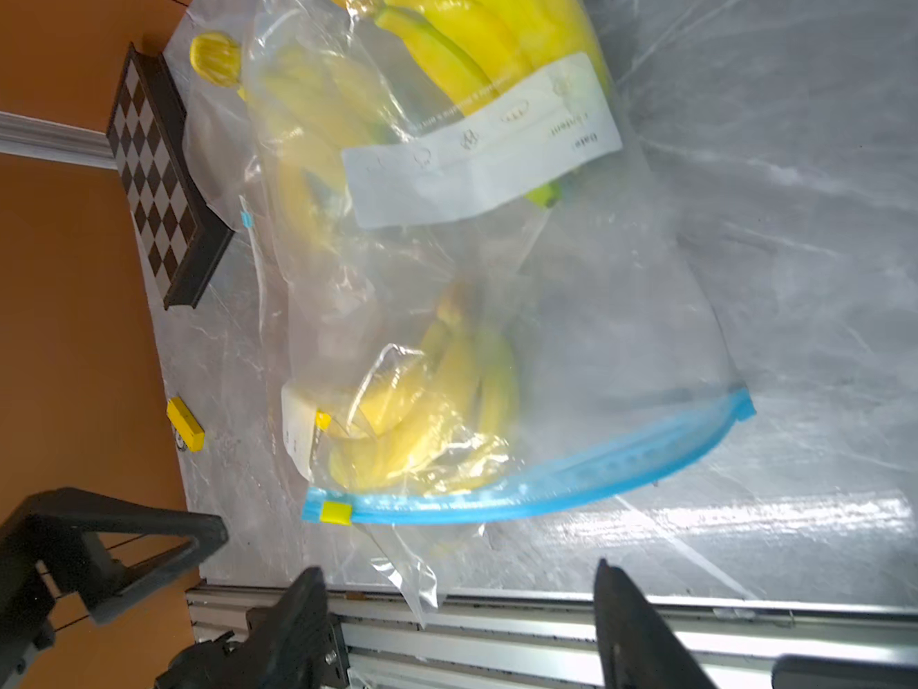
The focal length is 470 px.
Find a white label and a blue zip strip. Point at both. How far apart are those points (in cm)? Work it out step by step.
White label: at (451, 174), depth ~ 24.5 cm
Blue zip strip: at (501, 503), depth ~ 19.6 cm
Difference in the image plane ~ 14.6 cm
Depth difference = 24.5 - 19.6 = 4.9 cm
Total distance = sqrt(difference in the image plane**2 + depth difference**2) = sqrt(14.6**2 + 4.9**2) = 15.4 cm
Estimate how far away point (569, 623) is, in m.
0.34
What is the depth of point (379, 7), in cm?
26.3
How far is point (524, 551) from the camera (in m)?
0.36
